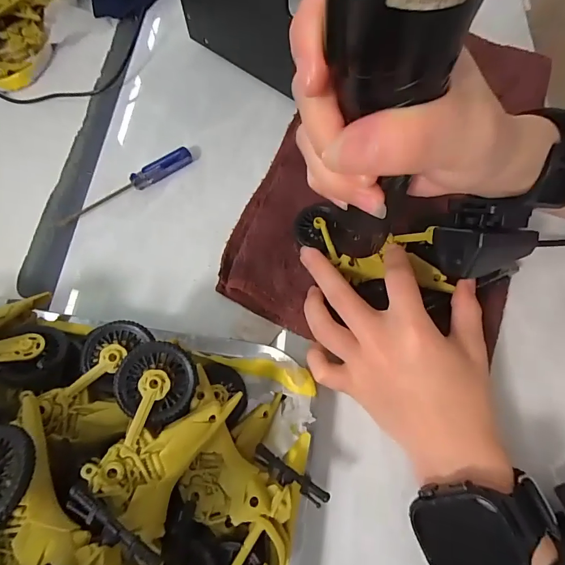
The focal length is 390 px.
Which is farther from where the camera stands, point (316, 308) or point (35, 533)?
point (316, 308)

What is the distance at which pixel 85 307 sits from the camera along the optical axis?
28.4 centimetres

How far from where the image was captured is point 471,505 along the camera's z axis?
19.1cm

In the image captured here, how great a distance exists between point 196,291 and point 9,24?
32.8 cm

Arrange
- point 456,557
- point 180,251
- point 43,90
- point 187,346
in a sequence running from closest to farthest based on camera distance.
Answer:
point 456,557
point 187,346
point 180,251
point 43,90

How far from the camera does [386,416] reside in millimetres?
237

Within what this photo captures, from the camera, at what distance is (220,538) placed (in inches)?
8.05

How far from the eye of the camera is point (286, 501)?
8.17 inches

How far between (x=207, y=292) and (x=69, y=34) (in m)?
0.303

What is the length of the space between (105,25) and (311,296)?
0.357 m

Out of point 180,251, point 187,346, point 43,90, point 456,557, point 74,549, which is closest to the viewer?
point 74,549

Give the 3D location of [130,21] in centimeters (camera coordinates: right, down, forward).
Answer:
(-15.8, -27.2, 40.0)

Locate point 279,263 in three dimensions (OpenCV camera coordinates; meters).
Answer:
(-0.002, -0.014, 0.283)

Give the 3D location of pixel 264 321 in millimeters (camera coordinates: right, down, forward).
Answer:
(-13, 27, 281)

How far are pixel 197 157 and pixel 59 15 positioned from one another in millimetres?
214

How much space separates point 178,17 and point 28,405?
1.227ft

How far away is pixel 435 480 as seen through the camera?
0.703 feet

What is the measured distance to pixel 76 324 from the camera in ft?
0.857

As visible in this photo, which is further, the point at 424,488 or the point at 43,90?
the point at 43,90

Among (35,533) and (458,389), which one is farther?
(458,389)

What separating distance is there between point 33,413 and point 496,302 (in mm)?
289

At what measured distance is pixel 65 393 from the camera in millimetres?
204

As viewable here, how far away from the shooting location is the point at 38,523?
0.534 feet
